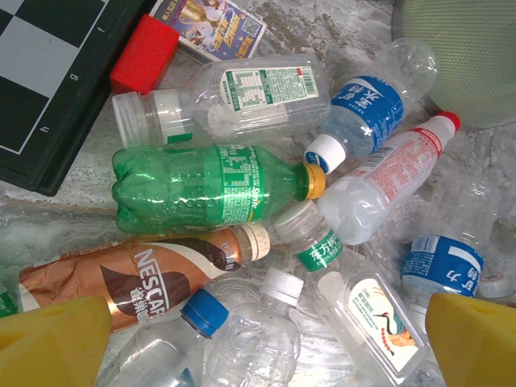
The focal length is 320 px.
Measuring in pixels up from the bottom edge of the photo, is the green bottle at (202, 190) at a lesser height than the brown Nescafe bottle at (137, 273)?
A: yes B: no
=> B
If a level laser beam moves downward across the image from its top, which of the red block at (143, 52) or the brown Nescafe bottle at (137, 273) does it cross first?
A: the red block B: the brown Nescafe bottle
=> A
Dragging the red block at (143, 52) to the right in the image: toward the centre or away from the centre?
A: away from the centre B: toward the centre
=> B
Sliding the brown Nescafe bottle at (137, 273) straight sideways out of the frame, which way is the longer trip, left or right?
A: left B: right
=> B
